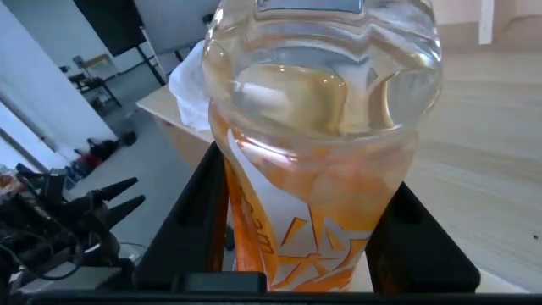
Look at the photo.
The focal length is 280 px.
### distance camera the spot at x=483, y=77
About 39.4 cm.

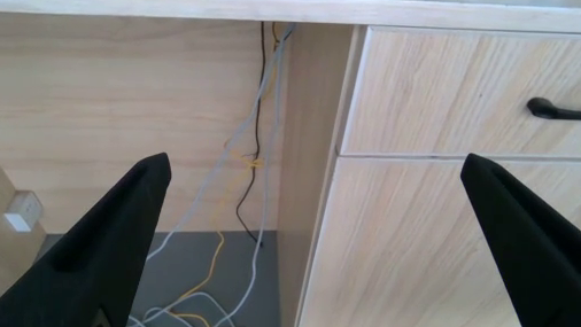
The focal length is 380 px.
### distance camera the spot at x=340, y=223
About 45.6 cm.

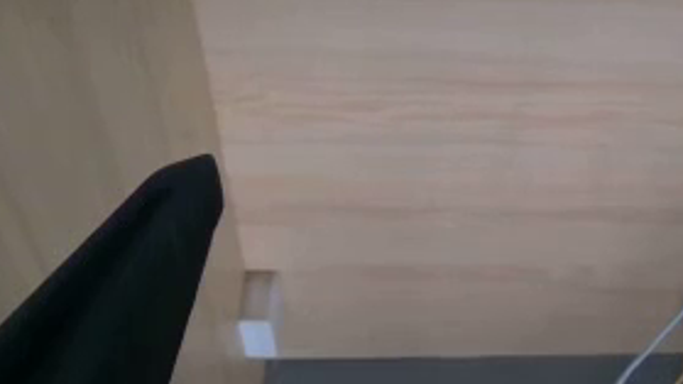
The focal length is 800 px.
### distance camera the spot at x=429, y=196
About 92.3 cm.

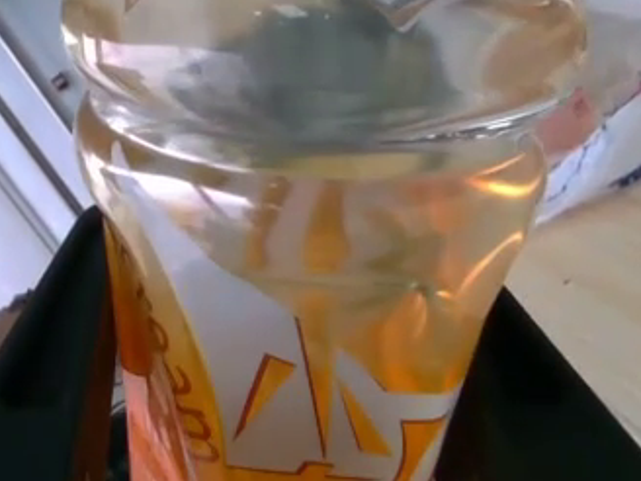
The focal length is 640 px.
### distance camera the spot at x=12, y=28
About 294.7 cm.

